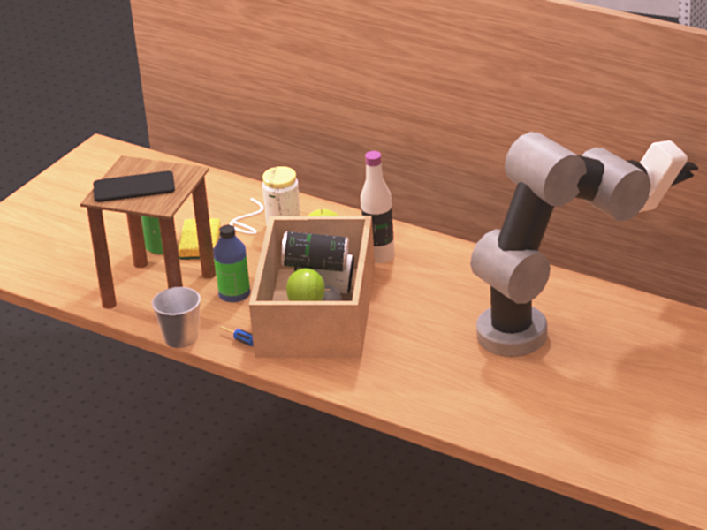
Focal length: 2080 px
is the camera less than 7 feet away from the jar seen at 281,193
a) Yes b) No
b)
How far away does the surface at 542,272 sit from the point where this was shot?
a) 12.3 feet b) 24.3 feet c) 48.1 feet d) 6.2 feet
a)
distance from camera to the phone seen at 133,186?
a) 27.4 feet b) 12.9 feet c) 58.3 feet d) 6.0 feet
b)
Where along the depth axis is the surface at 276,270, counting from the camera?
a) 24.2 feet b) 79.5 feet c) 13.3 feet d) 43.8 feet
c)
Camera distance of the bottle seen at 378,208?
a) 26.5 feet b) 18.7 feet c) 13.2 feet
c)
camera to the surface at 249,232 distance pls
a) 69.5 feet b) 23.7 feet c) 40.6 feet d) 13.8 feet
d)
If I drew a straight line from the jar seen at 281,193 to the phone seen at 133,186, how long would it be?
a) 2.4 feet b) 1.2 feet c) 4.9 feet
b)
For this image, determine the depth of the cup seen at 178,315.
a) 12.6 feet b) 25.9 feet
a)
